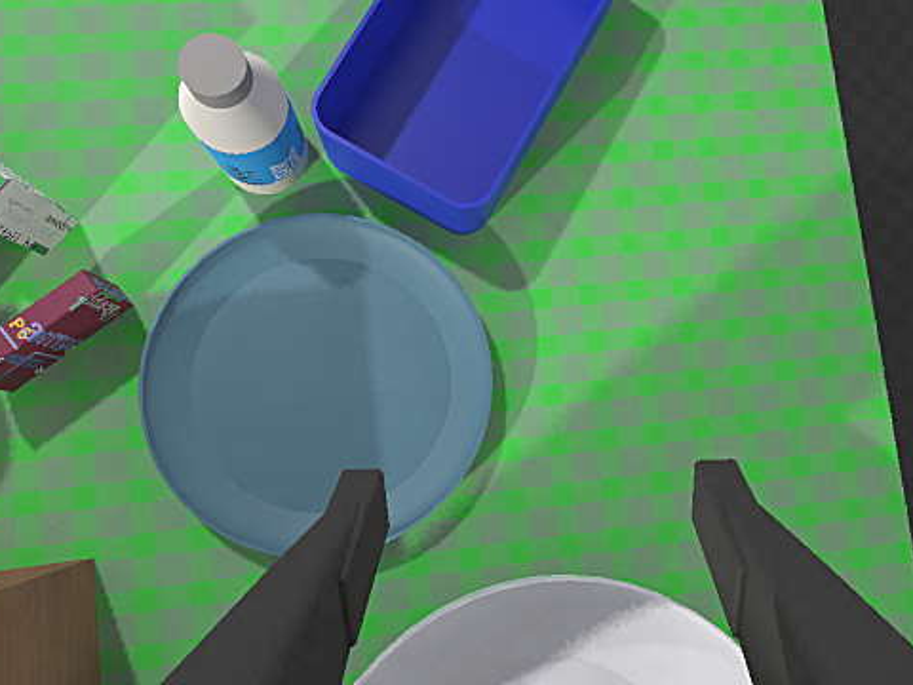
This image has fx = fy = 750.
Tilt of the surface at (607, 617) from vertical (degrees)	57
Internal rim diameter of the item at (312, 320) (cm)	18.5
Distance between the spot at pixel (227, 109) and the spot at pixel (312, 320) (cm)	12.4
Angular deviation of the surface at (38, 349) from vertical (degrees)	0
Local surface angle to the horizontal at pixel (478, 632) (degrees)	32
